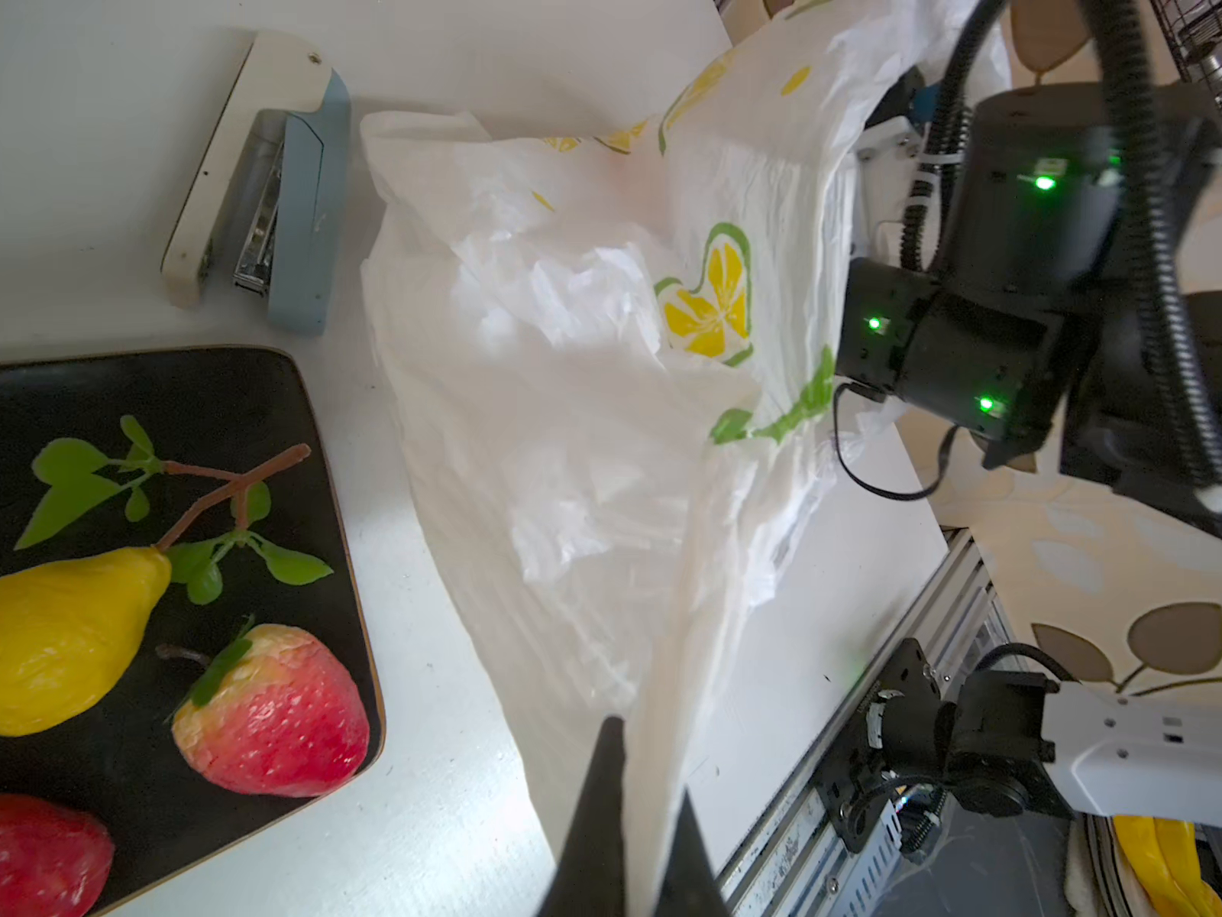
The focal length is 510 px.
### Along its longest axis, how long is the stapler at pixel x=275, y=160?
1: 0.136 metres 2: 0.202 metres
1: 0.136 metres

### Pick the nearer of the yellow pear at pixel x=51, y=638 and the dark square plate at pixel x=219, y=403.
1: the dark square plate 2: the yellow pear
2: the yellow pear

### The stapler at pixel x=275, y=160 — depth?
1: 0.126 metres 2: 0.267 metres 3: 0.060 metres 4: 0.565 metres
2: 0.267 metres

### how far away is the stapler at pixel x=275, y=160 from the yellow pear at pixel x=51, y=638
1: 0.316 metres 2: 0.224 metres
2: 0.224 metres

